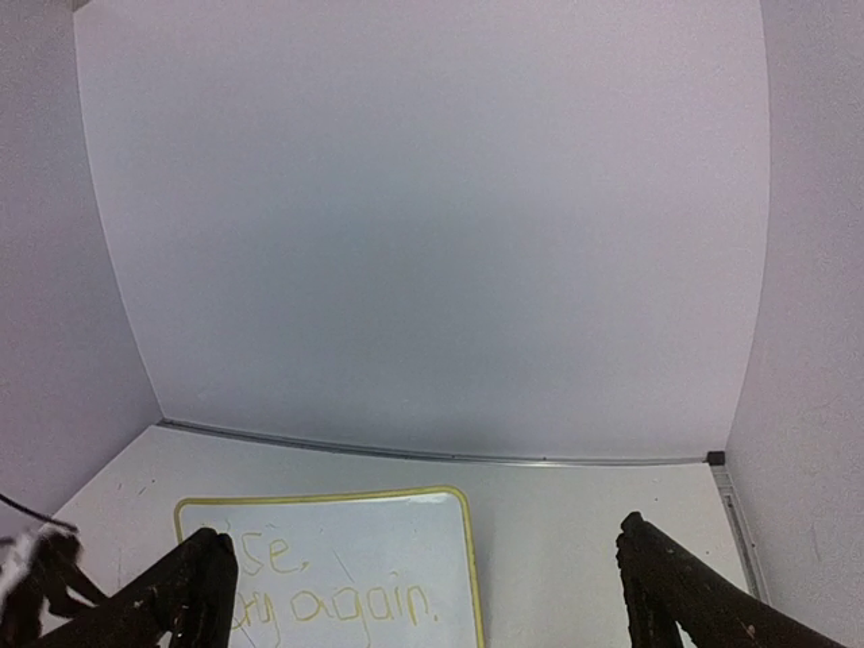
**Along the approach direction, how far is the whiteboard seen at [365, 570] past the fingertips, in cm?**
Close to 18.4 centimeters.

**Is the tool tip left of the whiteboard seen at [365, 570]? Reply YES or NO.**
NO

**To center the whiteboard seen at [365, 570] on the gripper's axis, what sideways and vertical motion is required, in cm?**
Shift 5.4 centimeters to the left and 28.6 centimeters down.

